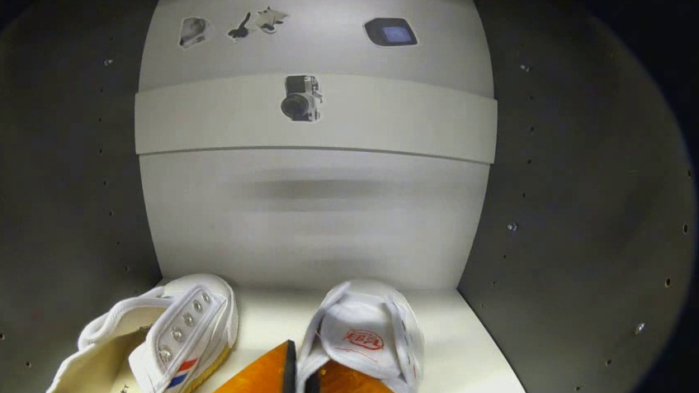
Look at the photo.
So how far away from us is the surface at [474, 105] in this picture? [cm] It's roughly 21.9cm from the lens.
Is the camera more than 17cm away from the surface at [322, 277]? yes
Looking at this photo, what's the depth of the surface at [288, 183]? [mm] 225mm or so.
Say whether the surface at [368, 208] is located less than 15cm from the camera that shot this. no
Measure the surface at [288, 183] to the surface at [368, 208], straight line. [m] Looks like 0.074m.
